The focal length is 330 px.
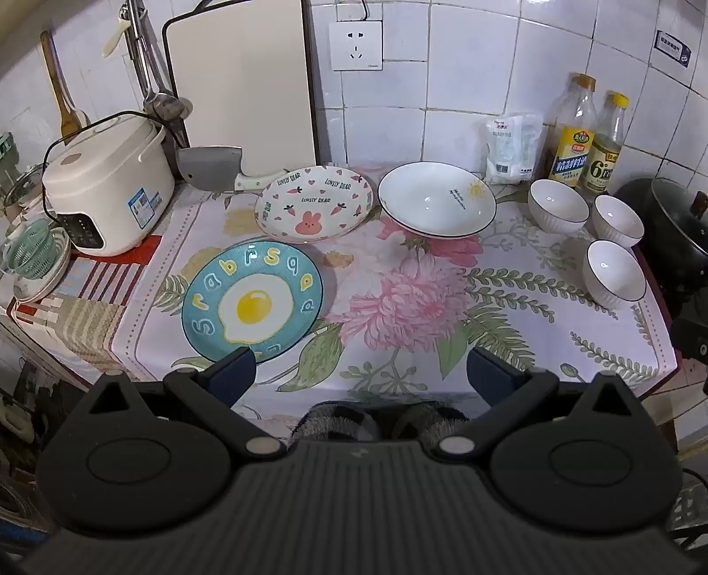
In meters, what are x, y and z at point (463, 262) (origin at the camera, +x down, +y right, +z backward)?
(-0.017, 0.163, -0.489)

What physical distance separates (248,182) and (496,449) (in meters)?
0.646

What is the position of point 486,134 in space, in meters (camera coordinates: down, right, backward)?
(-0.265, 0.246, -0.556)

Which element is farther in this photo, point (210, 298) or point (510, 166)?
point (510, 166)

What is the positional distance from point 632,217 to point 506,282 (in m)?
0.347

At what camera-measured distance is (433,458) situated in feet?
0.189

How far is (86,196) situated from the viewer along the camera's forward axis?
402 mm

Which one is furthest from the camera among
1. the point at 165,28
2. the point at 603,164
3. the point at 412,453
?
the point at 603,164

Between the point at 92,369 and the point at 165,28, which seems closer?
the point at 165,28

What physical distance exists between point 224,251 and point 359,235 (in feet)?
0.751

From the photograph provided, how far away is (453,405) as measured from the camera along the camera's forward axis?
381 mm

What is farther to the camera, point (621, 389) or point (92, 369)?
point (92, 369)

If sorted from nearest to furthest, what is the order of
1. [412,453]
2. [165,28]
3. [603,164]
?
[412,453]
[165,28]
[603,164]

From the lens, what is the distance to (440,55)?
46.6 centimetres

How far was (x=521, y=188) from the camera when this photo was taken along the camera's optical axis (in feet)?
1.964

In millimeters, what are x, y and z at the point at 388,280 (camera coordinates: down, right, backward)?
(9, 45, -475)

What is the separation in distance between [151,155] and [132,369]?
39.2 cm

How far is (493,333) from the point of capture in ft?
1.347

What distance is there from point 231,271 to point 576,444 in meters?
0.495

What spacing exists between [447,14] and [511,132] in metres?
0.249

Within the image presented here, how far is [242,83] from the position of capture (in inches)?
19.56

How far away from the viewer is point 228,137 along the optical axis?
573 millimetres

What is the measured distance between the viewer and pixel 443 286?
463mm
